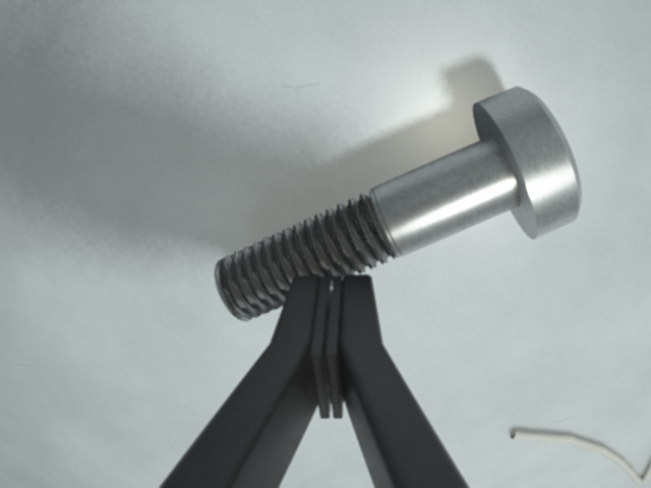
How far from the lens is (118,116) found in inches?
4.85

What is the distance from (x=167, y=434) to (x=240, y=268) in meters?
0.119

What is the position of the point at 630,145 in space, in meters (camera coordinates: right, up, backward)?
(0.097, 0.032, -0.119)

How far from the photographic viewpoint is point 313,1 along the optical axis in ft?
0.352

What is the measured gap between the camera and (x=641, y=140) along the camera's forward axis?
0.385 feet

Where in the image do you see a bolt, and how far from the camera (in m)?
[421, 206], 0.103 m

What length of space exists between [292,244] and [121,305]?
0.081 m

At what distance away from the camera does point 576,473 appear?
0.198 metres

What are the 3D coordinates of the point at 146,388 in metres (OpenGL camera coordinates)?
(-0.077, -0.061, -0.174)

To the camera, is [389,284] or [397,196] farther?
[389,284]

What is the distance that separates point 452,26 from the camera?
108 mm

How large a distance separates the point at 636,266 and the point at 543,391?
0.217 feet

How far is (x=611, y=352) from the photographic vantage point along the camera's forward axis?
157mm

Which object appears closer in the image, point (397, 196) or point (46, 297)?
point (397, 196)

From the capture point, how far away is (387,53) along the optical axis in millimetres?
113

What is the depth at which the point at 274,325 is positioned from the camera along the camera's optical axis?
155 mm
